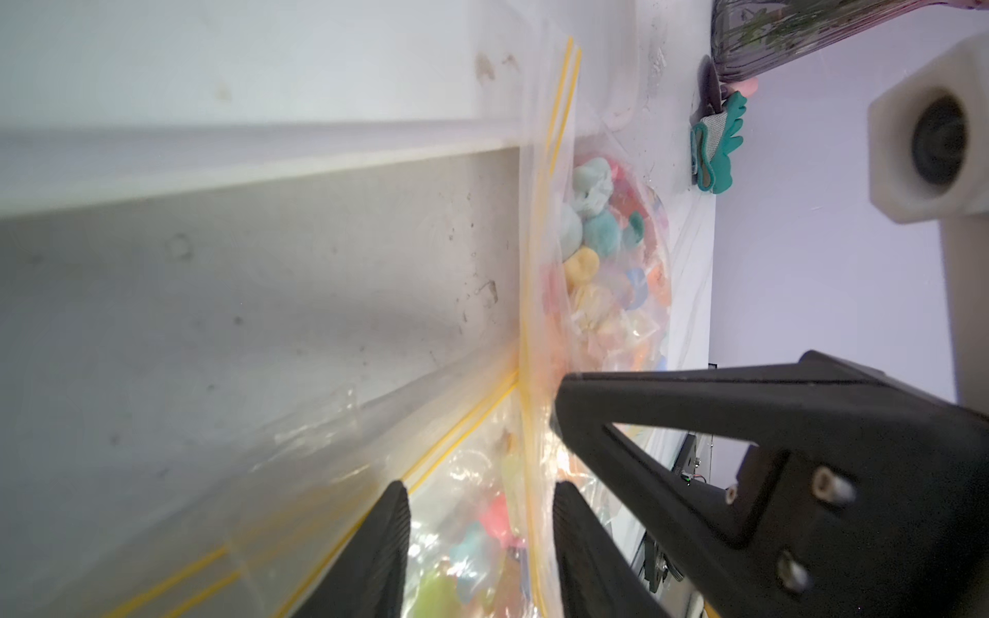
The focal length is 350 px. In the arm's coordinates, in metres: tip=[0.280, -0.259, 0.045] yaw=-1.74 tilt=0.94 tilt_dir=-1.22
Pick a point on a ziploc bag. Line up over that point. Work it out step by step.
Ziploc bag: at (238, 556)
Going straight down, the gripper lands at: (425, 469)
Gap right in the image ≈ -0.051 m
Gap up in the image ≈ 0.002 m
Image right, in the arm's axes = (cos(yaw), sin(yaw)) = (cos(-1.74), sin(-1.74)) = (-0.168, -0.986)
Image up, in the arm's axes = (-sin(yaw), cos(yaw)) = (0.986, -0.168)
Move = gap right × image right + gap up × image up = -0.051 × (-0.168, -0.986) + 0.002 × (0.986, -0.168) = (0.011, 0.050) m
Goal = tip + move = (0.280, -0.259) + (0.011, 0.050) = (0.291, -0.209) m
Length of the move = √(0.011² + 0.050²) = 0.051 m
Lined up already (within 0.02 m)? 0.051 ≥ 0.02, so no
